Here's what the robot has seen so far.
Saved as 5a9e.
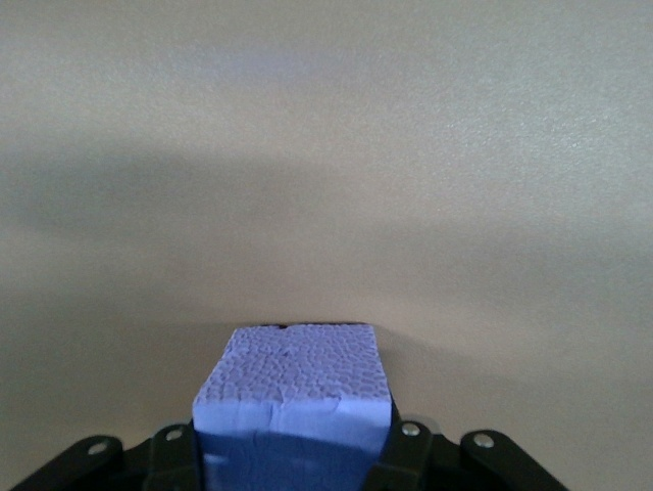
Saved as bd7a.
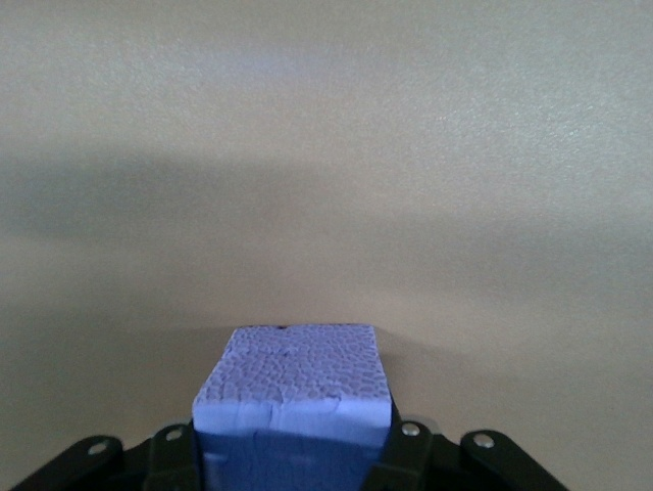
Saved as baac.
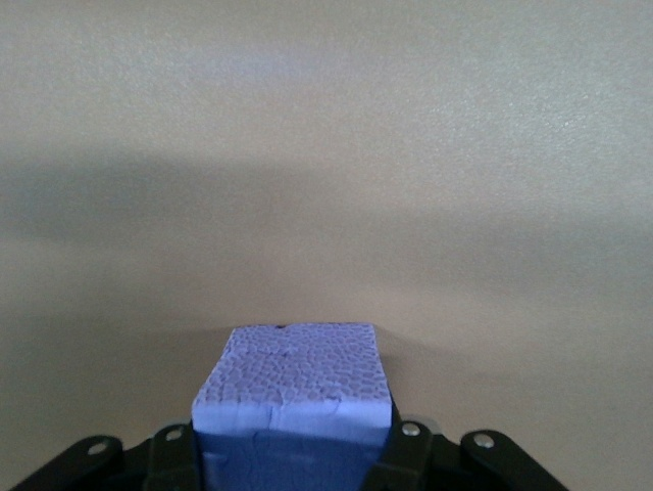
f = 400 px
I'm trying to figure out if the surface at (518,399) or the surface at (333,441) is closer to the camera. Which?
the surface at (333,441)
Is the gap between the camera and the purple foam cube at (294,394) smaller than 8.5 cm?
no
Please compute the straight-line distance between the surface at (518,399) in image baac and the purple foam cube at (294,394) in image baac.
11.4 cm
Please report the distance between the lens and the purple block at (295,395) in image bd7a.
11.3 cm
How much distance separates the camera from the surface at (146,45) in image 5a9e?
14.8 cm
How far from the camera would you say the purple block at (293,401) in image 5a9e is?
10.7 cm
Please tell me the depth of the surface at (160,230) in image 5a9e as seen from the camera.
16.5 cm
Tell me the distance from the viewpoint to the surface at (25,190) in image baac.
15.5 cm
